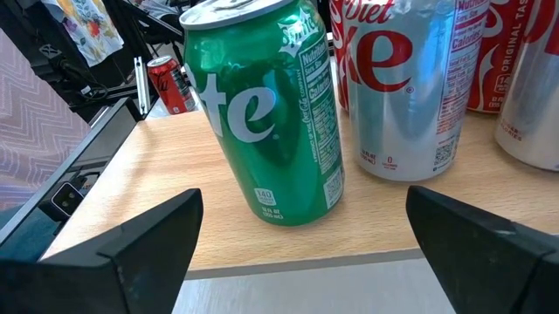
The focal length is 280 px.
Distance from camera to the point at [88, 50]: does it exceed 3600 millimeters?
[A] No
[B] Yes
A
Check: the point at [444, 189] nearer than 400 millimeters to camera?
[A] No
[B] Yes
B
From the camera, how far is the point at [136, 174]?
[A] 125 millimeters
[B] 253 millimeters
B
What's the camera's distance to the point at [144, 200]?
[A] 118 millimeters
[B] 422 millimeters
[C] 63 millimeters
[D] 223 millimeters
D
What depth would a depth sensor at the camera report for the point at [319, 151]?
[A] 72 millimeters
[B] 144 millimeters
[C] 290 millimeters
B
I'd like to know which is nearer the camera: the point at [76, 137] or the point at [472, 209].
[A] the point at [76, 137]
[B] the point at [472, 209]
B
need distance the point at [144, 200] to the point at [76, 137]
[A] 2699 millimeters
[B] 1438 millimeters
A
